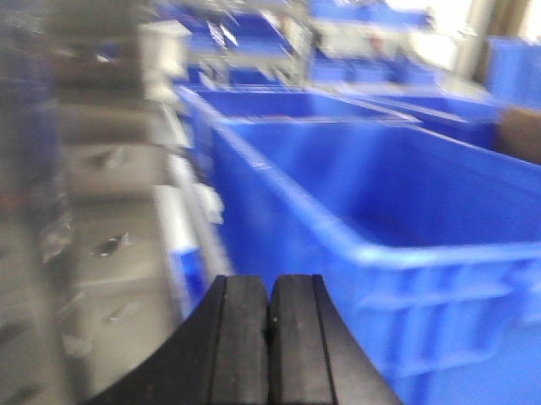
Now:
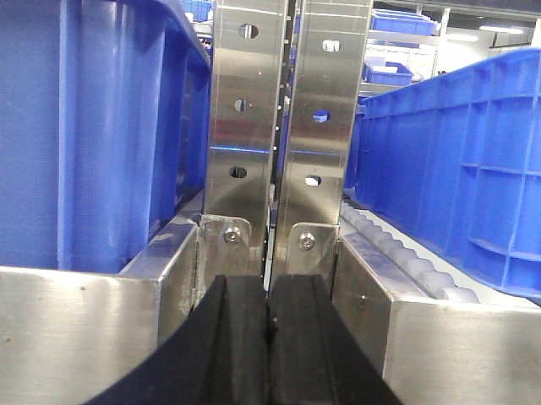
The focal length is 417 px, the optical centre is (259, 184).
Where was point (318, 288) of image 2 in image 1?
on the gripper
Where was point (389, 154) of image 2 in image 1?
[254, 222]
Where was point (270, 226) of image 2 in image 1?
out of view
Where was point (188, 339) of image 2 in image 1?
on the gripper
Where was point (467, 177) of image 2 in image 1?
hidden
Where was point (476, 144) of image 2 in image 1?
hidden
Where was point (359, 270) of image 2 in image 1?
out of view
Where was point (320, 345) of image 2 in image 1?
on the gripper
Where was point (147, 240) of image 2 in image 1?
out of view
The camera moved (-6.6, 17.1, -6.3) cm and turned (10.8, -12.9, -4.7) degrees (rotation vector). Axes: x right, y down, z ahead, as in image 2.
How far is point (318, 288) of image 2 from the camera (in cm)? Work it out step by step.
In image 1: it moves with the camera, so can't triangulate
Estimated depth ≈ 9.8 cm
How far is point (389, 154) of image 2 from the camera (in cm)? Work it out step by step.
In image 1: (254, 222)
Lens distortion: small
Corrected for the turn = (254, 222) rotated by (-10.8, 12.9, 4.7) degrees = (344, 309)
Parallax in y = 309 − 154 = 155 px
Pixels from centre = 309 − 184 = 125 px
Depth = (focal length × move down − pixels from centre × move ahead) / parallax = (417 × 17.1 − 125 × (-6.3)) / 155 = (7130.7 − (-787.5)) / 155 = 7918.2 / 155 = 51.1 cm
